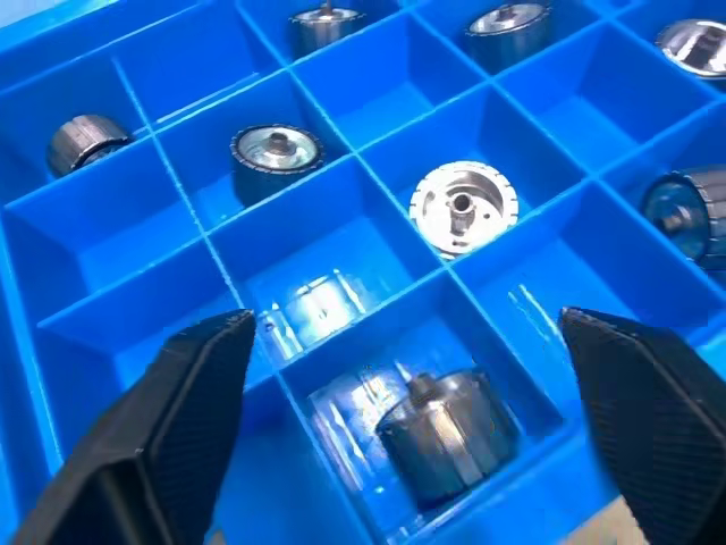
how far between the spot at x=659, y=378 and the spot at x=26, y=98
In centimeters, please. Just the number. 22.9
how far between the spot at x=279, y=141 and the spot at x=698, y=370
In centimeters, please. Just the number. 15.1
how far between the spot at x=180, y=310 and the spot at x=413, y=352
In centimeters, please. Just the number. 8.8
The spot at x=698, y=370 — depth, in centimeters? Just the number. 6.9
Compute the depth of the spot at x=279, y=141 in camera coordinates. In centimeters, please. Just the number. 17.6
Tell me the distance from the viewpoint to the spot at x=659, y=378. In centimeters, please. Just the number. 6.9
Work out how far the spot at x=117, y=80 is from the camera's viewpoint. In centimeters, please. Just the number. 19.2
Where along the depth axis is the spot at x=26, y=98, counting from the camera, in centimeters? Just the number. 18.0
